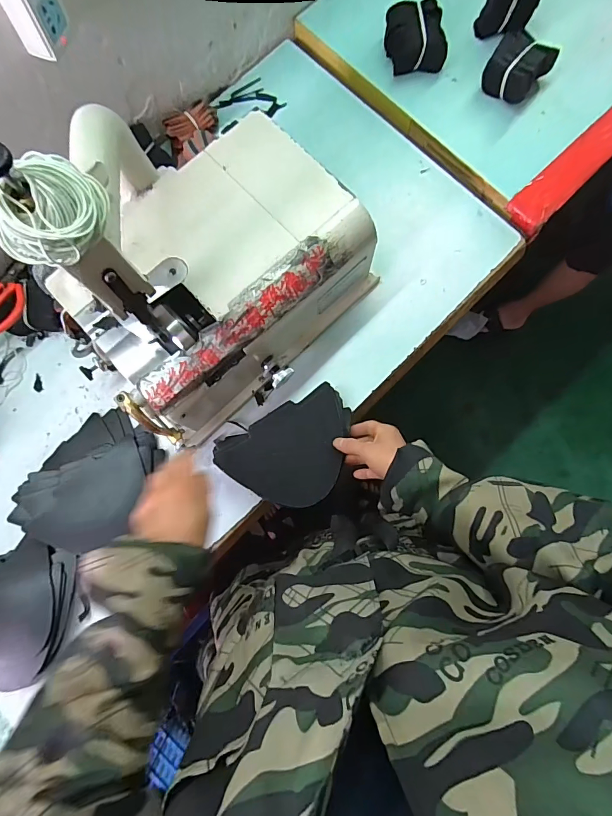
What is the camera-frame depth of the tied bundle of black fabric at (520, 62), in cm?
62.1
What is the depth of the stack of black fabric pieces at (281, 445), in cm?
54.8
